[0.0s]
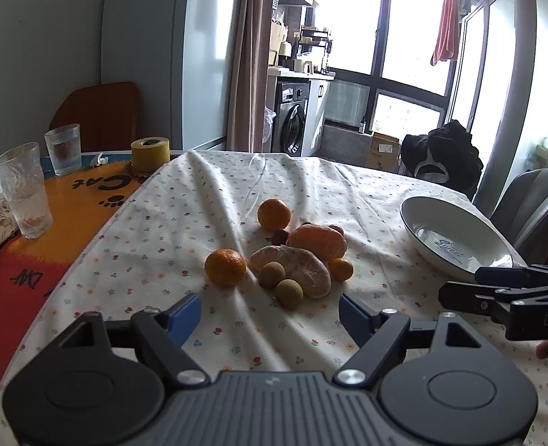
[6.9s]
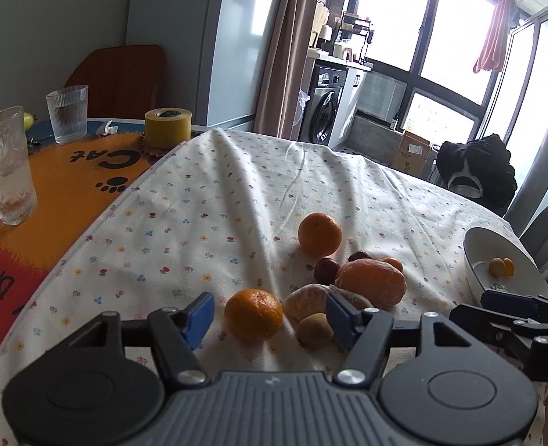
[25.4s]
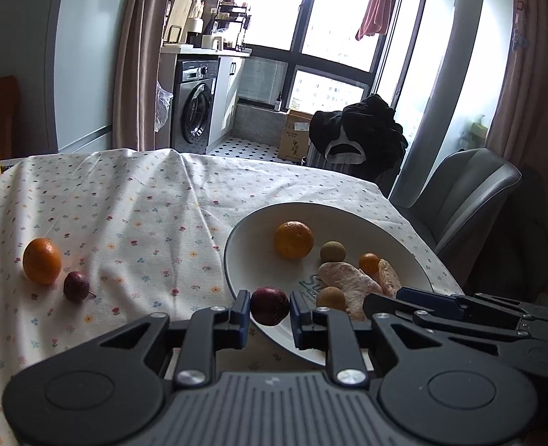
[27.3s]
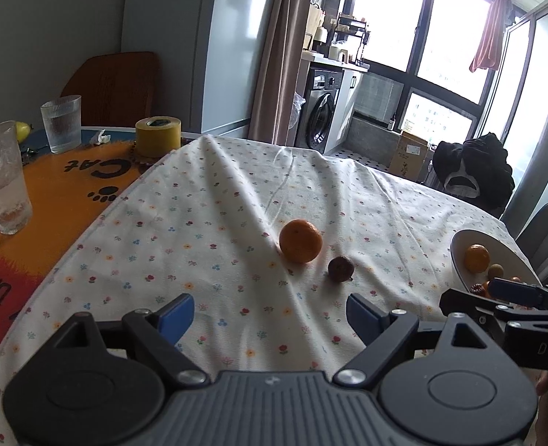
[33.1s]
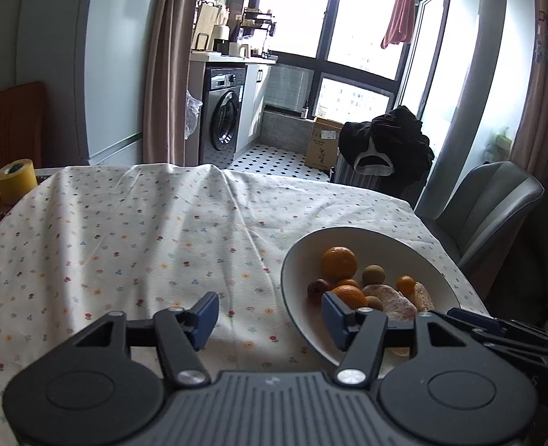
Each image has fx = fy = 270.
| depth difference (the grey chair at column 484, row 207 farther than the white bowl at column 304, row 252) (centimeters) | 57.6 |
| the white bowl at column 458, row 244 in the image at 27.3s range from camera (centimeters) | 30.0 |
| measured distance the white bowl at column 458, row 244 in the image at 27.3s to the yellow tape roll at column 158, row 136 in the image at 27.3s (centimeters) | 46.8 |
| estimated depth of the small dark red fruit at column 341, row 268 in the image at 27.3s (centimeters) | 25.2 |
